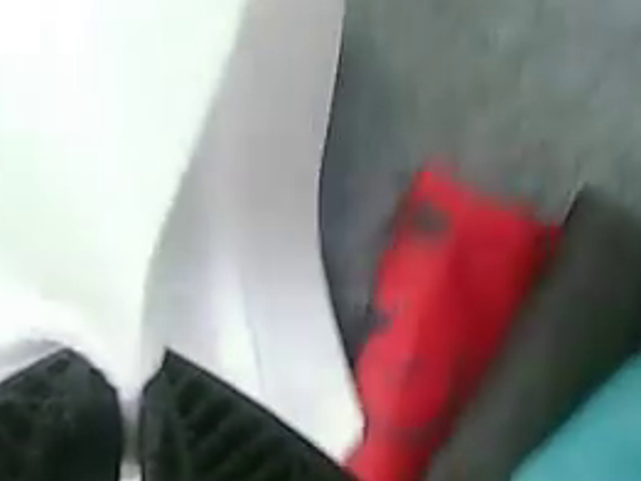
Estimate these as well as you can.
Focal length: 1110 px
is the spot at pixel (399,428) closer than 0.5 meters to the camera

yes

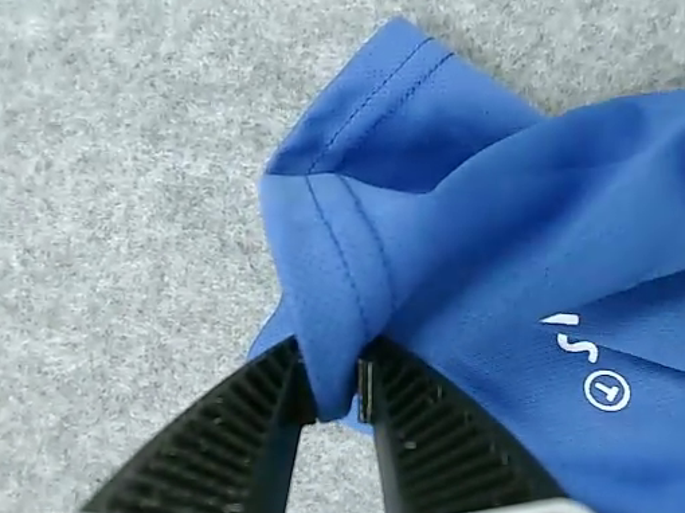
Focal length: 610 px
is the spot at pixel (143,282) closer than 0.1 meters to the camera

no

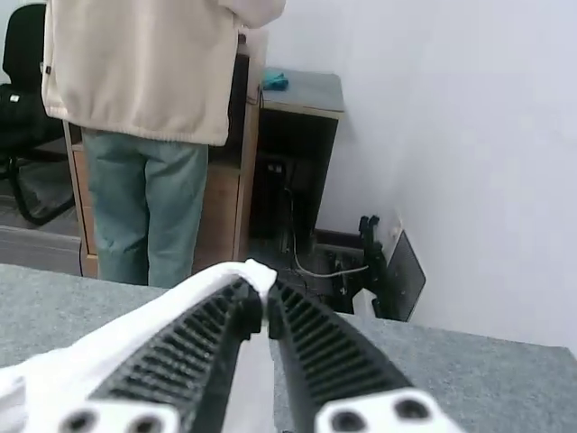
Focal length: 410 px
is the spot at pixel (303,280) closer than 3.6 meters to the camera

yes

